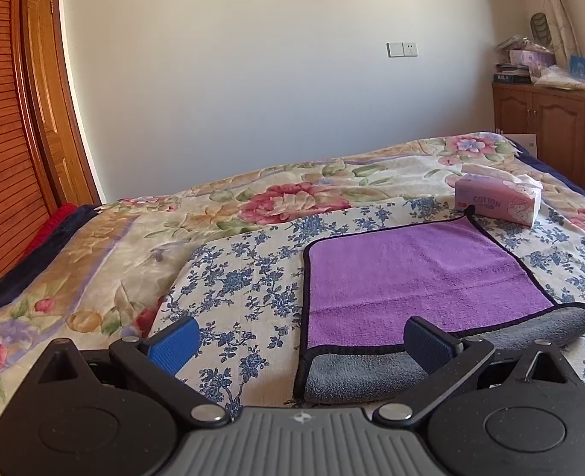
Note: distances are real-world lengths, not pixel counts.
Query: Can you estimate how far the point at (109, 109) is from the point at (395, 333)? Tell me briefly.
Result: Straight line: 1.92 m.
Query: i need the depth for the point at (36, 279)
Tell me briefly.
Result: Roughly 0.51 m from the viewpoint.
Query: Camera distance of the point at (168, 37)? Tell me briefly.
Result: It's roughly 1.39 m from the lens.
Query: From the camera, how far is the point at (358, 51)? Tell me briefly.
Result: It's 1.46 m away.
